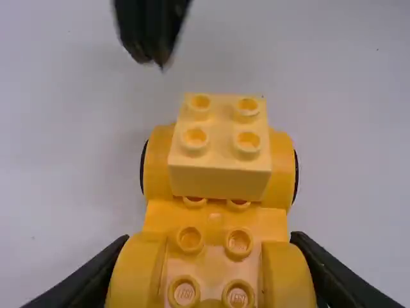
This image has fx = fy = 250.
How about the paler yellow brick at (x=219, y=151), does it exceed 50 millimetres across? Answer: No.
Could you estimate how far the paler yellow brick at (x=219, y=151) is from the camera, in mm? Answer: 78 millimetres.
